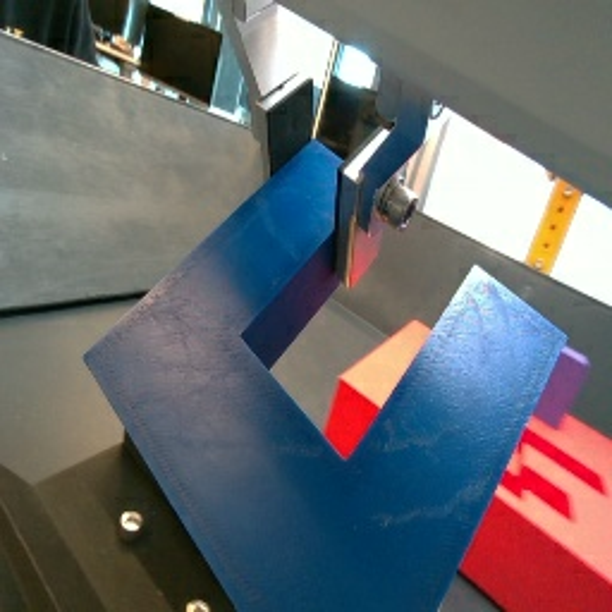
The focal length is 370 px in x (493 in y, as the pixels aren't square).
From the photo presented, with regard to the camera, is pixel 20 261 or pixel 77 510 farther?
pixel 20 261

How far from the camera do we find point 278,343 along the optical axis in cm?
19.0

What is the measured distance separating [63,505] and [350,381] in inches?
7.46

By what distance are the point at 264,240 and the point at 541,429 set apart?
1.028 ft

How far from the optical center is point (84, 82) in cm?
40.3

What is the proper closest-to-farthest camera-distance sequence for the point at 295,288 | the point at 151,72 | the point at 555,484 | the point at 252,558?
the point at 252,558 < the point at 295,288 < the point at 555,484 < the point at 151,72

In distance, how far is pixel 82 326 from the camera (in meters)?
0.32

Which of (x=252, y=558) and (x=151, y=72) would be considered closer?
(x=252, y=558)

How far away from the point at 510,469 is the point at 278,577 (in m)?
0.24

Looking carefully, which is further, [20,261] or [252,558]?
[20,261]

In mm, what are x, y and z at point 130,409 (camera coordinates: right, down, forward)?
(-66, 31, 145)

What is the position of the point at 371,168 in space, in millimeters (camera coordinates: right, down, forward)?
(32, -45, 164)

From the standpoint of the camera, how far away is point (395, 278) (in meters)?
0.57

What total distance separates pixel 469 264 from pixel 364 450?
0.45 meters

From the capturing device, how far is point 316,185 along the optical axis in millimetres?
201

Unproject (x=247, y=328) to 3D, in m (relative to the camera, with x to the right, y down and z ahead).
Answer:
(-0.023, 0.008, 0.163)

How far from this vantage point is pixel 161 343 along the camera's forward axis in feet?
0.52

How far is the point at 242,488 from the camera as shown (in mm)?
133

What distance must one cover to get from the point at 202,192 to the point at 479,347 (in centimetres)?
42.6

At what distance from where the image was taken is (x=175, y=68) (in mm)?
2491

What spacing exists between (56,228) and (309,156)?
10.14 inches

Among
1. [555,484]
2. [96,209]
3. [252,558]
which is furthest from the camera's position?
[96,209]

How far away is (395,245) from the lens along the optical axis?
1.876 ft
